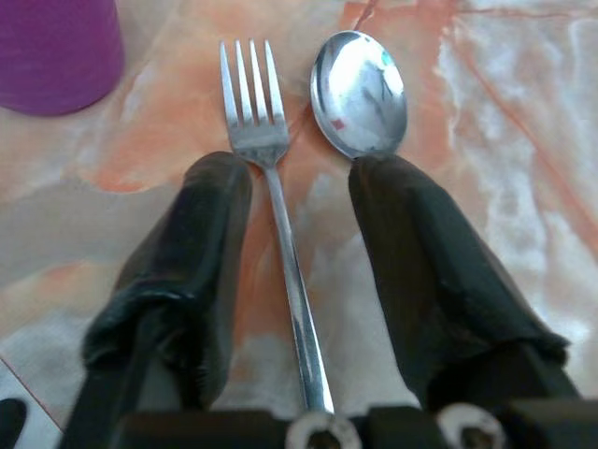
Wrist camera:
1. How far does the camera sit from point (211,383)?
I'd estimate 0.070 meters.
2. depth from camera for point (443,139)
Close to 0.161 meters.
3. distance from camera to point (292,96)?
0.153 meters or so.
